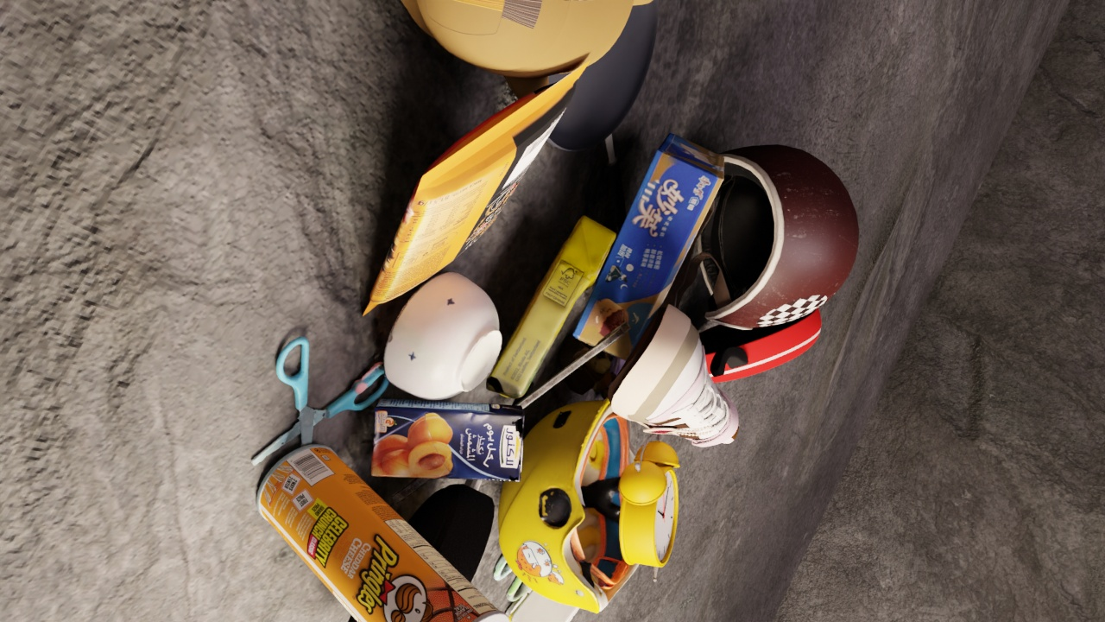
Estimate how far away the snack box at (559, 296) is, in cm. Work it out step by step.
Edges: (601, 224), (501, 395)
Actual span across the view: about 19.2 cm
Span in pixels = sqrt((601 - 501)^2 + (395 - 224)^2) = 198 px
Focal length: about 790 px
Depth = focal length * actual span / span in pixels = 790 * 19.2 / 198 = 76.6 cm
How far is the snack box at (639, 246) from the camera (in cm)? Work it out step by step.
Edges: (702, 147), (608, 351)
Actual span across the view: about 23.1 cm
Span in pixels = sqrt((702 - 608)^2 + (351 - 147)^2) = 225 px
Depth = focal length * actual span / span in pixels = 790 * 23.1 / 225 = 81.1 cm
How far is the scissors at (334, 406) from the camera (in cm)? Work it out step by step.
Edges: (290, 340), (259, 463)
Actual span across the view: about 10.2 cm
Span in pixels = sqrt((290 - 259)^2 + (463 - 340)^2) = 127 px
Depth = focal length * actual span / span in pixels = 790 * 10.2 / 127 = 63.4 cm
